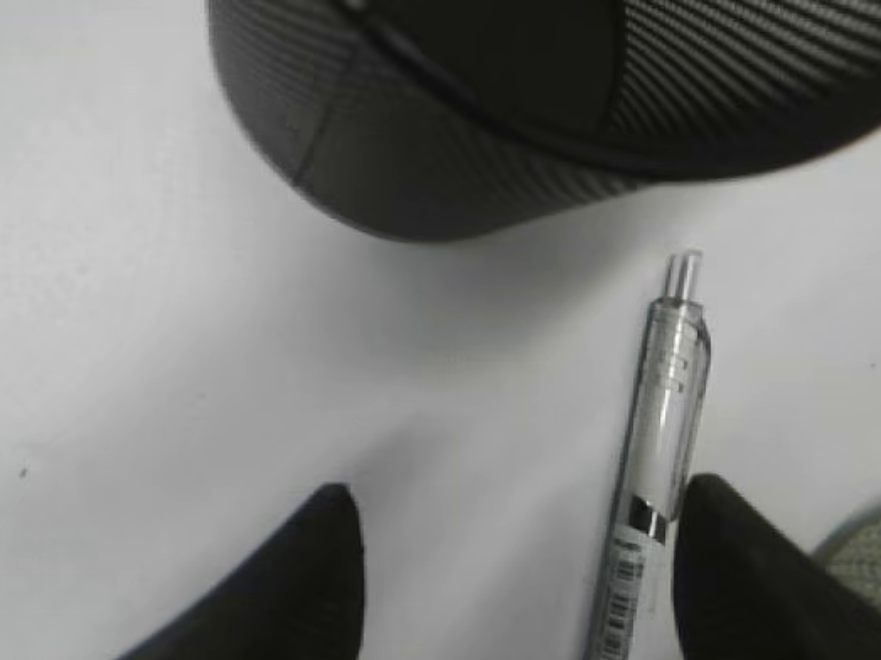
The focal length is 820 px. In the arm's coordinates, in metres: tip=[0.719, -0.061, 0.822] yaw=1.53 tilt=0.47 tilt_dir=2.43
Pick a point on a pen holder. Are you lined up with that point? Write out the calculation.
Pen holder: pixel (430, 118)
Spot straight below the gripper: (454, 488)
Gap right in the picture ≈ -0.023 m
Gap up in the picture ≈ 0.050 m
Picture right, in the arm's axes = (cos(yaw), sin(yaw)) = (cos(1.53), sin(1.53)) = (0.041, 0.999)
Picture up, in the arm's axes = (-sin(yaw), cos(yaw)) = (-0.999, 0.041)
Move = gap right × picture right + gap up × picture up = -0.023 × (0.041, 0.999) + 0.050 × (-0.999, 0.041) = (-0.051, -0.021) m
Goal = tip + move = (0.719, -0.061) + (-0.051, -0.021) = (0.668, -0.082) m
Length of the move = √((-0.051)² + (-0.021)²) = 0.055 m
Lined up (within 0.02 m)? 0.055 ≥ 0.02, so no
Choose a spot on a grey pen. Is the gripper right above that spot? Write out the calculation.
Grey pen: pixel (672, 374)
Spot straight below the gripper: (454, 488)
Gap right in the picture ≈ 0.047 m
Gap up in the picture ≈ 0.022 m
Picture right, in the arm's axes = (cos(yaw), sin(yaw)) = (cos(1.53), sin(1.53)) = (0.041, 0.999)
Picture up, in the arm's axes = (-sin(yaw), cos(yaw)) = (-0.999, 0.041)
Move = gap right × picture right + gap up × picture up = 0.047 × (0.041, 0.999) + 0.022 × (-0.999, 0.041) = (-0.020, 0.048) m
Goal = tip + move = (0.719, -0.061) + (-0.020, 0.048) = (0.699, -0.013) m
Length of the move = √((-0.020)² + 0.048²) = 0.052 m
Lined up (within 0.02 m)? 0.052 ≥ 0.02, so no
